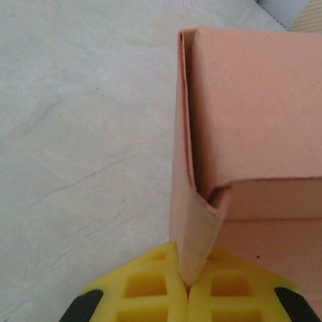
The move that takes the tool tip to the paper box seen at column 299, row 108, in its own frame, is two centimetres right, six centimetres up and two centimetres back.
